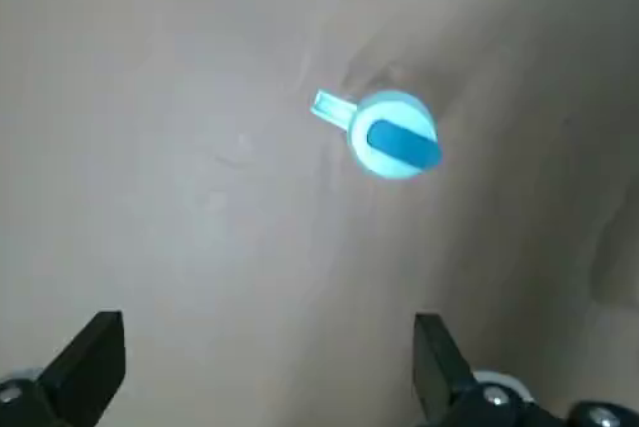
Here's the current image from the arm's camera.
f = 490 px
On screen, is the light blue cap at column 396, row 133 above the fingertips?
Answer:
Yes.
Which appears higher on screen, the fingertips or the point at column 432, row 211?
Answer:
The point at column 432, row 211.
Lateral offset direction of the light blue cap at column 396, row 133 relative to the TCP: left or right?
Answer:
Right.
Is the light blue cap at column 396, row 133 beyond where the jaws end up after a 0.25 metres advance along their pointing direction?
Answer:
No.
